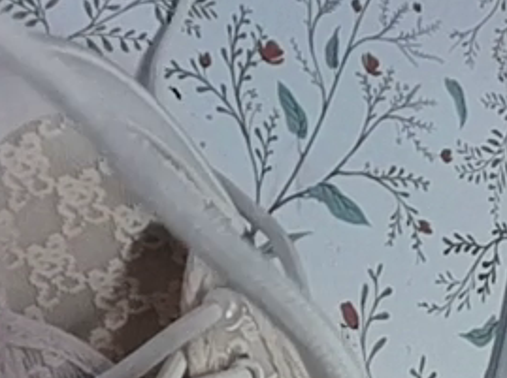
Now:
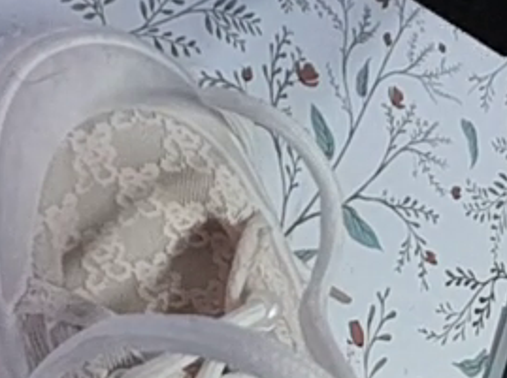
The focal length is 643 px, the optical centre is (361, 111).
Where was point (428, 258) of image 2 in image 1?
[422, 228]
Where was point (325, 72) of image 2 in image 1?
[290, 48]
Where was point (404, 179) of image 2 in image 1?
[387, 148]
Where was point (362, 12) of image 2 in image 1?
out of view
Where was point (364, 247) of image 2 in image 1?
[350, 224]
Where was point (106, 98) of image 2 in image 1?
[30, 107]
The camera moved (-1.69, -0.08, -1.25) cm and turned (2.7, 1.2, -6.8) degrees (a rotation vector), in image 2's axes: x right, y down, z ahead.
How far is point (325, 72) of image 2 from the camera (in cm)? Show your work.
Same point in image 1: (290, 48)
Lens distortion: small
Corrected for the turn = (290, 48) rotated by (-2.7, -1.2, 6.8) degrees = (283, 70)
Shift in x = 283 − 325 = -42 px
Pixels from centre = 283 − 361 = -78 px
Depth = (focal length × move right − pixels from centre × move ahead) ÷ shift = (643 × (-1.69) − (-78) × (-1.25)) ÷ (-42) = (-1086.67 − 97.5) ÷ (-42) = -1184.17 ÷ (-42) = 28.2 cm
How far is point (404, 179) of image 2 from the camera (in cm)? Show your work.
Same point in image 1: (387, 148)
Lens distortion: small
Corrected for the turn = (387, 148) rotated by (-2.7, -1.2, 6.8) degrees = (367, 180)
Shift in x = 367 − 404 = -37 px
Pixels from centre = 367 − 361 = 6 px
Depth = (focal length × move right − pixels from centre × move ahead) ÷ shift = (643 × (-1.69) − 6 × (-1.25)) ÷ (-37) = (-1086.67 − (-7.5)) ÷ (-37) = -1079.17 ÷ (-37) = 29.2 cm
